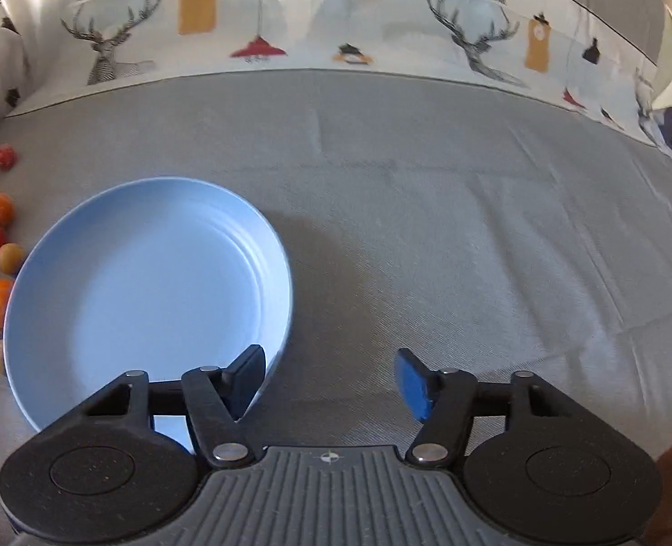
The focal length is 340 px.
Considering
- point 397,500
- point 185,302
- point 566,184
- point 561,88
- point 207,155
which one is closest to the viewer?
point 397,500

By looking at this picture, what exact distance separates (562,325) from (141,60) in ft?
2.024

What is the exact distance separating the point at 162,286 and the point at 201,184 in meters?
0.073

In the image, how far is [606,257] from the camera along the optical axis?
265mm

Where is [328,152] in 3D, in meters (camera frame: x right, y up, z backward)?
(-0.006, 0.107, -0.290)

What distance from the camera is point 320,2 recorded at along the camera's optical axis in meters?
0.397

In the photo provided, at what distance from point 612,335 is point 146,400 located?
316mm

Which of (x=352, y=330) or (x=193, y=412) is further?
(x=352, y=330)

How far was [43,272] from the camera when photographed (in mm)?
167

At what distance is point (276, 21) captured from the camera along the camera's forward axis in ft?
1.341

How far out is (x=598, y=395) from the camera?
18.2cm

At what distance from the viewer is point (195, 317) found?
190mm

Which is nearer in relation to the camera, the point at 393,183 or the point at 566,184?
the point at 393,183

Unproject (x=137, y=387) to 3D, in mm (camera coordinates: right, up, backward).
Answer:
(-53, -31, -76)

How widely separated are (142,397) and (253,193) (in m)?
0.204

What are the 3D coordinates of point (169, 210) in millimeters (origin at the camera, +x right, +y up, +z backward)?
(-116, 44, -215)

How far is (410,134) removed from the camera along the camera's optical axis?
323 millimetres

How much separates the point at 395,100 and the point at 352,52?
0.474 ft

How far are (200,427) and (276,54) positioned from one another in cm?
49.1

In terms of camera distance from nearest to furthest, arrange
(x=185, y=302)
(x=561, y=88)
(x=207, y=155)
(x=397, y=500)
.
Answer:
(x=397, y=500) < (x=185, y=302) < (x=207, y=155) < (x=561, y=88)

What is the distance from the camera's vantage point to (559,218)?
28.5cm

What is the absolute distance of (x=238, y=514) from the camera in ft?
0.135

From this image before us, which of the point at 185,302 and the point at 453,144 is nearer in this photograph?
the point at 185,302
